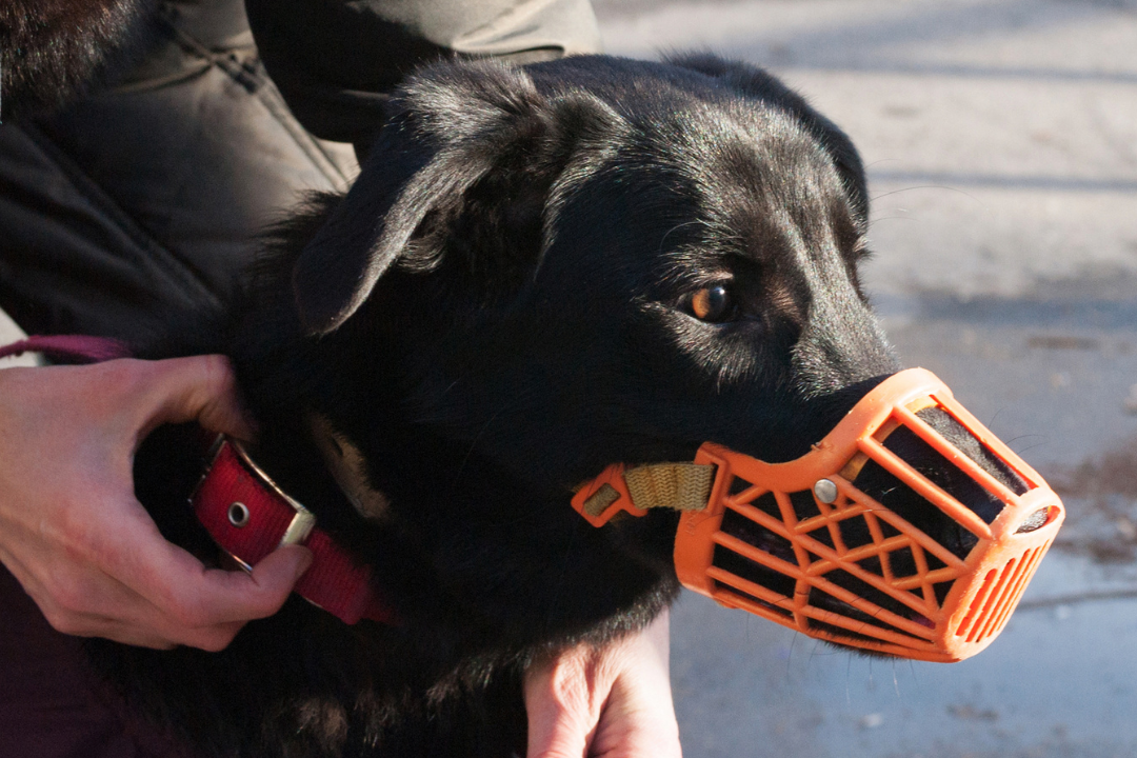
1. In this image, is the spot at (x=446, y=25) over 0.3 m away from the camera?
yes
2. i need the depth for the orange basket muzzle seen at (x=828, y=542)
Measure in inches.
21.7
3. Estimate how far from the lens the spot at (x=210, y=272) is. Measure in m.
0.782
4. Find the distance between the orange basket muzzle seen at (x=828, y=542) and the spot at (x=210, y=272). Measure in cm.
34.2
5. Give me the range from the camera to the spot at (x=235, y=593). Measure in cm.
56.4
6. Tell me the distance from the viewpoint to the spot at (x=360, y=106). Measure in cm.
72.5
